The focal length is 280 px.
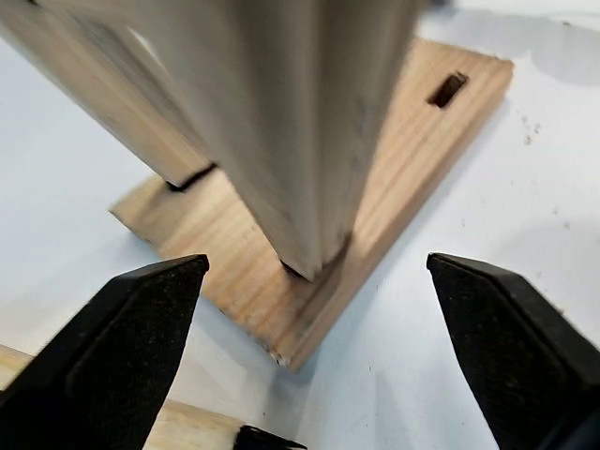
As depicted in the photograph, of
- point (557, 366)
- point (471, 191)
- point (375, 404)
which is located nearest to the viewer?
point (557, 366)

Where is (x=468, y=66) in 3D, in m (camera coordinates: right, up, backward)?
(0.107, 0.118, -0.190)

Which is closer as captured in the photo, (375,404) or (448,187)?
(375,404)

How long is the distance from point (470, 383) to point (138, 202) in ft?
0.68

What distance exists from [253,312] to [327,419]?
2.27 inches

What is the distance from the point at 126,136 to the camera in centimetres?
15.6

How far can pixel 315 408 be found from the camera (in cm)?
12.9

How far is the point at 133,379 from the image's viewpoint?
61 millimetres

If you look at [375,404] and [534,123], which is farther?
[534,123]

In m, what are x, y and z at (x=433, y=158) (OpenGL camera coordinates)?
(0.071, 0.047, -0.160)

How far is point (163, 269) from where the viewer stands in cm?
7.8

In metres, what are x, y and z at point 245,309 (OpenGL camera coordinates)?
(-0.030, -0.033, -0.138)

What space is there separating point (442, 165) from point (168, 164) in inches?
6.52

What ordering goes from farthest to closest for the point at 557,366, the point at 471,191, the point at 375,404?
the point at 471,191, the point at 375,404, the point at 557,366

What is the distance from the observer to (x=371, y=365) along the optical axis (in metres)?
0.14

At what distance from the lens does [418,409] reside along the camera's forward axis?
12.4 centimetres

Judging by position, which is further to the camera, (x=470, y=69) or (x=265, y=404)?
(x=470, y=69)

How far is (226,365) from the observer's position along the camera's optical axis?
14.3 cm

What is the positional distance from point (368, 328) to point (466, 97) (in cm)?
15.5

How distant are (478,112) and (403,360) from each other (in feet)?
0.50

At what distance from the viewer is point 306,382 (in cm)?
13.5

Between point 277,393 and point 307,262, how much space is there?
66 millimetres

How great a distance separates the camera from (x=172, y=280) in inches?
3.08
